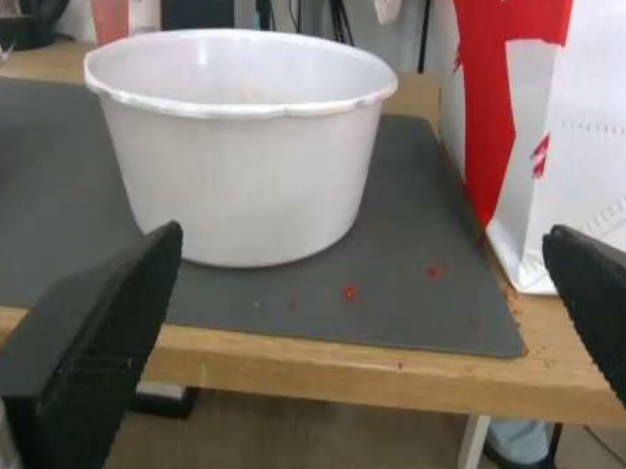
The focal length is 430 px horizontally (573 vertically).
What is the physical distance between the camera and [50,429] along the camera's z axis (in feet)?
0.216

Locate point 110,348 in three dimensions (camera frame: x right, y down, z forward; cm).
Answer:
(-3.8, 1.6, 8.3)

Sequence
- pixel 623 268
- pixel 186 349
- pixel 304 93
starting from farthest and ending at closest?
pixel 304 93 > pixel 186 349 > pixel 623 268

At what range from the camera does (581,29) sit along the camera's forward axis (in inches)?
9.96

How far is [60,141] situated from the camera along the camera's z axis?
45.4cm

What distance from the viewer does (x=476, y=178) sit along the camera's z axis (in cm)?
33.5

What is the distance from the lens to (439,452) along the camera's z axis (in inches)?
47.93

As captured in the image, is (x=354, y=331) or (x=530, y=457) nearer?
(x=354, y=331)

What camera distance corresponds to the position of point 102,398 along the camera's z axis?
81 millimetres

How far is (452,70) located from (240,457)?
103.3cm

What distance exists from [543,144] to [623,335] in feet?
0.702

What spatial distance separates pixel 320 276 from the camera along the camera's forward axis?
1.000 feet

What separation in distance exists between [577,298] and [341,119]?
18.4cm

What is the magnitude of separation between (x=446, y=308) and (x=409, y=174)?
7.42 inches

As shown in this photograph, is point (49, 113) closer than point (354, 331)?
No

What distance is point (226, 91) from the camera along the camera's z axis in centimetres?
44.6

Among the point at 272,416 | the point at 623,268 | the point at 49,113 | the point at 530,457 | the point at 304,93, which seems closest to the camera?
the point at 623,268

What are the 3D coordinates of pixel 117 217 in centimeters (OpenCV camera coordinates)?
(-15.4, -1.0, 34.4)

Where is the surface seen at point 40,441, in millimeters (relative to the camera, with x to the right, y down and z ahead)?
(-41, 23, 66)

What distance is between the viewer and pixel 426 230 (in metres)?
0.363

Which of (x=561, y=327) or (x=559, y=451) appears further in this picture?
(x=559, y=451)

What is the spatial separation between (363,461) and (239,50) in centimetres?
98.6

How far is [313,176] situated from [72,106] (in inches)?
16.08
